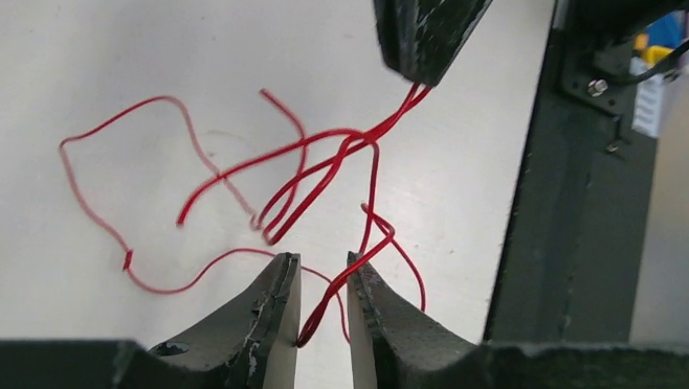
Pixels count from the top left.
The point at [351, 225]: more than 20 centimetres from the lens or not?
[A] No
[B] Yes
B
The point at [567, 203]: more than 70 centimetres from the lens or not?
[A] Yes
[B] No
B
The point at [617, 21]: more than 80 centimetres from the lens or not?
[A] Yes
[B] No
B
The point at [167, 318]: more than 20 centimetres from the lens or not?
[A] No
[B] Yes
B
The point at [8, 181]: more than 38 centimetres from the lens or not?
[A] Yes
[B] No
B
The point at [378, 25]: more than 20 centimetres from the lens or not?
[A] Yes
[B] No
B
